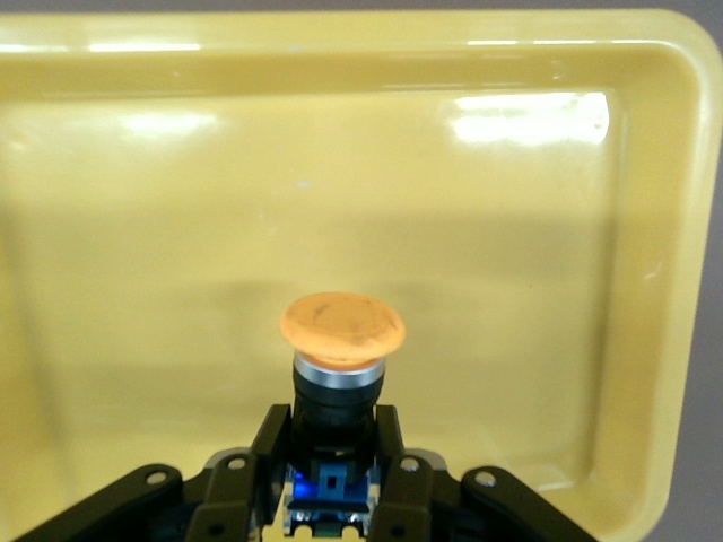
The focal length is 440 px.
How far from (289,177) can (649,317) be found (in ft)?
0.604

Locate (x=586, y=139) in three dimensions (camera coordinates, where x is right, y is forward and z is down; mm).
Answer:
(105, 205, -63)

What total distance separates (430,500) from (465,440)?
143mm

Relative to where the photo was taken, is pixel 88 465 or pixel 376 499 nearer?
pixel 376 499

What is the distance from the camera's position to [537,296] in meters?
0.222

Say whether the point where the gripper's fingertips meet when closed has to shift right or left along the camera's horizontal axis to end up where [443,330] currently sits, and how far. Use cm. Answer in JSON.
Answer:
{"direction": "right", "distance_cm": 5.1}

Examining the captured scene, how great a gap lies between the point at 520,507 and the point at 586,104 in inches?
7.04

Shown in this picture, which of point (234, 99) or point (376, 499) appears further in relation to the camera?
point (234, 99)

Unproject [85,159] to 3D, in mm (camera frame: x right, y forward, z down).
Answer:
(-119, 184, -48)

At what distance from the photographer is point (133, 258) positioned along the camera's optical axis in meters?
0.196

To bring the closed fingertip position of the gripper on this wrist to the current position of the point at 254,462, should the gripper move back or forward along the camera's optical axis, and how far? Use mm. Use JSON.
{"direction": "back", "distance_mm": 45}

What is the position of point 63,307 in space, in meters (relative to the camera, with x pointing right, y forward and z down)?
(-0.137, 0.198, 0.016)

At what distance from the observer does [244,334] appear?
208 millimetres

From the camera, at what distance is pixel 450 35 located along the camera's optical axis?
0.537 feet

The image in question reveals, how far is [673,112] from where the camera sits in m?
0.186

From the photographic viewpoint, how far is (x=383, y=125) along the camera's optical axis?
0.194 meters

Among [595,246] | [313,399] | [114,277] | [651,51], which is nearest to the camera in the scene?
[313,399]

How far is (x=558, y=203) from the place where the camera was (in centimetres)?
21.1

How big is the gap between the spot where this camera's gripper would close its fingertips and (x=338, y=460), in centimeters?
2.9

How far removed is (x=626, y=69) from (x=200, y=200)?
0.621ft

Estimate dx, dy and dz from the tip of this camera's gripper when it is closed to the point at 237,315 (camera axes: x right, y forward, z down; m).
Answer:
(-0.049, 0.042, -0.040)

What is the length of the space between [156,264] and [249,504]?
0.132 metres

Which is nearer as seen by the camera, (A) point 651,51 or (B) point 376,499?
(B) point 376,499

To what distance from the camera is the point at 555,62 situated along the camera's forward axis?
0.177 metres

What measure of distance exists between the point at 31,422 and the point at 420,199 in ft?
0.686

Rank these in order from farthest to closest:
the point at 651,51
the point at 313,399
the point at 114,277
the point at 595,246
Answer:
the point at 595,246 > the point at 114,277 > the point at 651,51 > the point at 313,399

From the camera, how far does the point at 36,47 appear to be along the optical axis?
0.498 feet
